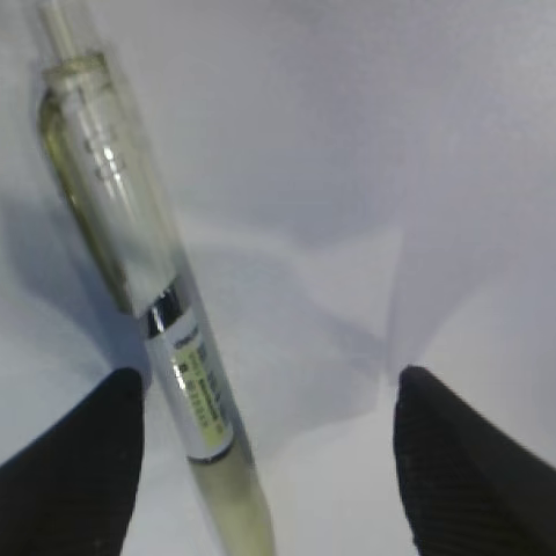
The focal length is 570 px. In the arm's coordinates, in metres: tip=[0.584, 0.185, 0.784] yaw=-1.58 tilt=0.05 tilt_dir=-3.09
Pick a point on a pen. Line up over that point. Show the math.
Pen: at (94, 144)
Spot straight below the gripper: (269, 386)
Offset right in the picture ≈ -0.030 m
Offset up in the picture ≈ 0.056 m
Picture right, in the arm's axes = (cos(yaw), sin(yaw)) = (cos(-1.58), sin(-1.58)) = (-0.009, -1.000)
Picture up, in the arm's axes = (-sin(yaw), cos(yaw)) = (1.000, -0.009)
Move = offset right × picture right + offset up × picture up = -0.030 × (-0.009, -1.000) + 0.056 × (1.000, -0.009) = (0.056, 0.029) m
Goal = tip + move = (0.584, 0.185) + (0.056, 0.029) = (0.640, 0.214) m
Distance to move = √(0.056² + 0.029²) = 0.063 m
Lined up already (within 0.02 m)? 0.063 ≥ 0.02, so no
